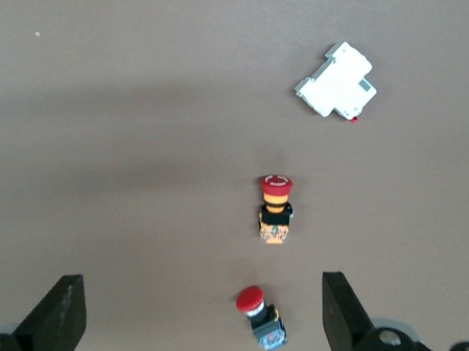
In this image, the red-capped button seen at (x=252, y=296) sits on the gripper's right.
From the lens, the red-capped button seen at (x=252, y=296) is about 512 mm away.
